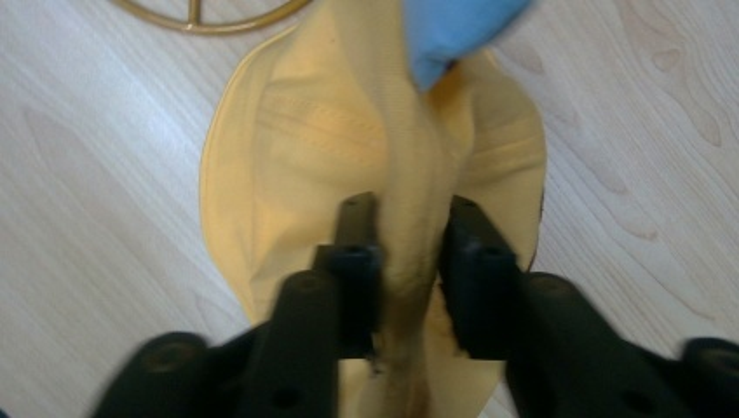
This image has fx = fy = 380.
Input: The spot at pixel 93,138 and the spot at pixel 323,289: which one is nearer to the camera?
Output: The spot at pixel 323,289
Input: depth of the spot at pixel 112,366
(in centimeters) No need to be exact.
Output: 21 cm
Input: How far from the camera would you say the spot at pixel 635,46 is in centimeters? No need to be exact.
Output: 20 cm
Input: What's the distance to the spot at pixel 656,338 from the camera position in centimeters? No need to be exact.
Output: 23 cm
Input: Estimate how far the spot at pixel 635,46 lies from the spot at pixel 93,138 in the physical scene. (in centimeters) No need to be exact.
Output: 29 cm
